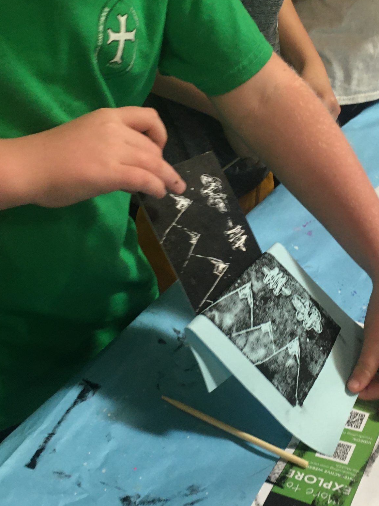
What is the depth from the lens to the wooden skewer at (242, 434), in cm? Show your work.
Edges: (161, 397), (307, 466)
Physical size parallel to the image plane ≈ 14.1 cm
Apparent size = √((307 − 161)² + (466 − 397)²) = 161 px
Focal length ≈ 550 px
Distance from the camera = focal length × physical size / apparent size = 550 × 14.1 / 161 = 48.2 cm
